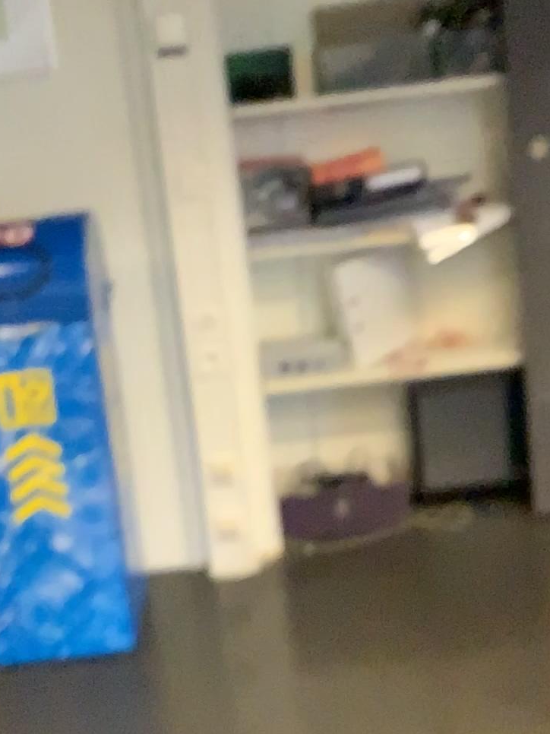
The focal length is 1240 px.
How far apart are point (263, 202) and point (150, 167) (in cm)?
38

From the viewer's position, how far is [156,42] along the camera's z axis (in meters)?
3.10

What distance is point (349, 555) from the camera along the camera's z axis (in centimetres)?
353

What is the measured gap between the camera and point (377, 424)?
3.76 meters

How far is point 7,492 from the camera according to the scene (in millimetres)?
2940

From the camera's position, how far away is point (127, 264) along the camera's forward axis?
3311mm

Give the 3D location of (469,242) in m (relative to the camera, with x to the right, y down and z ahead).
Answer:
(0.57, -0.36, 3.61)

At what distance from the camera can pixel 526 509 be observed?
146 inches

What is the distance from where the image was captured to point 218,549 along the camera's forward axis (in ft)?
11.5

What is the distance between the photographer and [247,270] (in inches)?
140

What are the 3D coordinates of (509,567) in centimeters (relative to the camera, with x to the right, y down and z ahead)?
(63, 53, 336)

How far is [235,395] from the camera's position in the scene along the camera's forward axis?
3381 mm

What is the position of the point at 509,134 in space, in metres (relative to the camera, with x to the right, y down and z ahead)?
(0.63, -0.63, 3.35)
